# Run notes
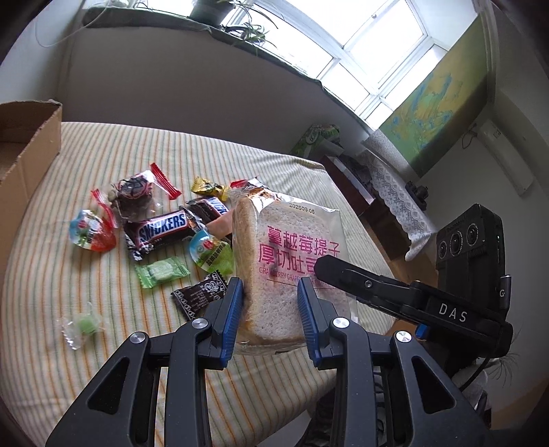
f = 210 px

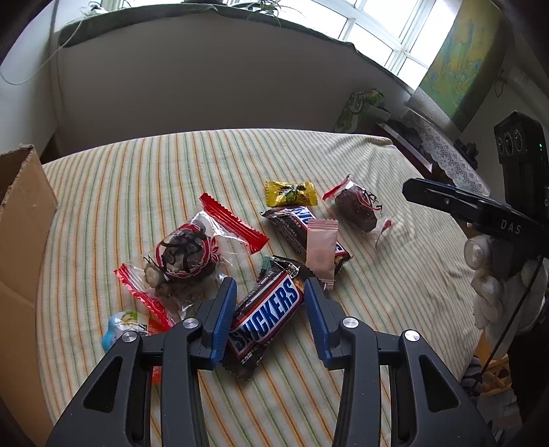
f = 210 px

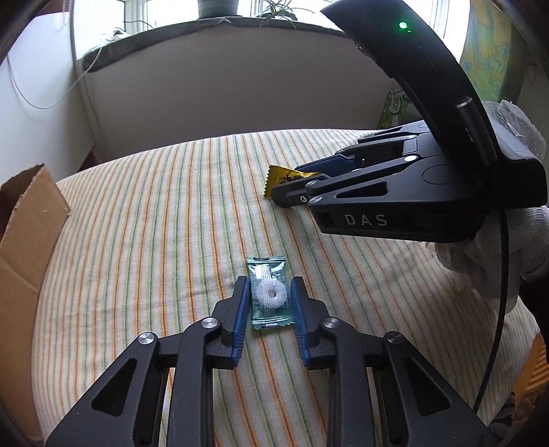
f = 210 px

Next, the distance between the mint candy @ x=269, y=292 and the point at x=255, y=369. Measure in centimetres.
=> Around 4.5 cm.
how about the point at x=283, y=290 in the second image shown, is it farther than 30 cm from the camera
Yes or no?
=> No.
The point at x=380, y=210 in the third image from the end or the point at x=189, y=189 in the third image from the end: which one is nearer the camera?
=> The point at x=189, y=189 in the third image from the end.
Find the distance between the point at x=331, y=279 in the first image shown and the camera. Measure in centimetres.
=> Around 13.5 cm.
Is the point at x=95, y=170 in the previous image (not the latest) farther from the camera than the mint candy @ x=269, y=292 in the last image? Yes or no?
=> Yes.
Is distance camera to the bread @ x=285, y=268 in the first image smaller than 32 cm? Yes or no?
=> Yes.
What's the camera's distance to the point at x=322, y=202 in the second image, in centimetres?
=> Around 20.8 cm.
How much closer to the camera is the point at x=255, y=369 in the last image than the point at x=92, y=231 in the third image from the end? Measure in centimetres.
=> 3.6 cm.
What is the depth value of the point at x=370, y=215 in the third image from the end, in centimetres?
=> Around 137.7 cm.
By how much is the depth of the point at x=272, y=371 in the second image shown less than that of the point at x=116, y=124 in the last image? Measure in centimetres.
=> 37.1 cm.
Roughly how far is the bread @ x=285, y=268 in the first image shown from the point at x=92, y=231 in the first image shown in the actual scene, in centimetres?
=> Around 16.3 cm.
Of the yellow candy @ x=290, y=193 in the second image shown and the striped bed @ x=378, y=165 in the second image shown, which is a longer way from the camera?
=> The striped bed.
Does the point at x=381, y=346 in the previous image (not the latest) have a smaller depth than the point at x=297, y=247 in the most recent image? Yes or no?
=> Yes.
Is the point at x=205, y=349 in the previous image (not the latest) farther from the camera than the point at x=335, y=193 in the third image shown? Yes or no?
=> No.
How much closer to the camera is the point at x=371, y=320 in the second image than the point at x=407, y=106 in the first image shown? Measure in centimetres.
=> 78.7 cm.
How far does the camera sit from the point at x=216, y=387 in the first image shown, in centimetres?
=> Around 13.1 cm.
